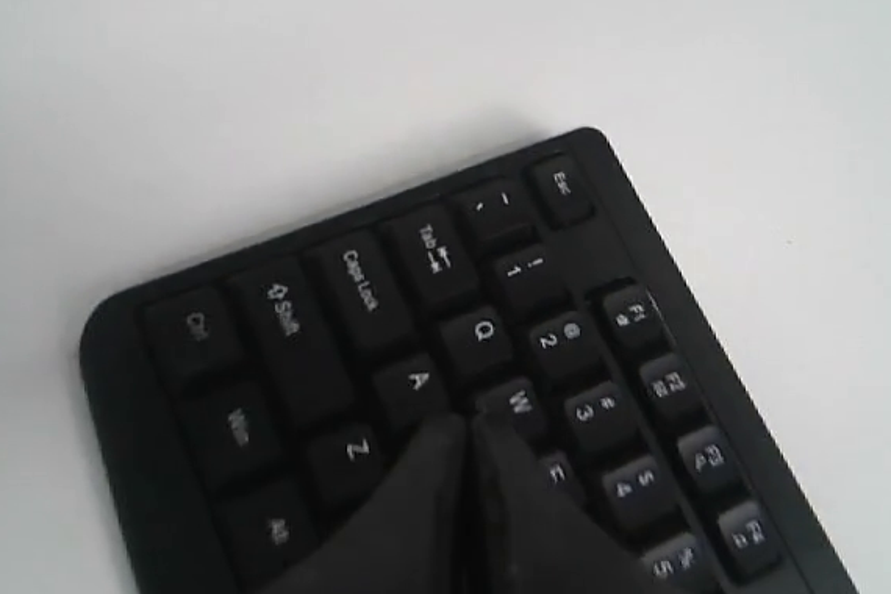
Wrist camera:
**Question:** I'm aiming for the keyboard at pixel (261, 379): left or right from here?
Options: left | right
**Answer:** left

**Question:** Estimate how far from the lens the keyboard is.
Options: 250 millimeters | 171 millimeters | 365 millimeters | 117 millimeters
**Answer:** 171 millimeters

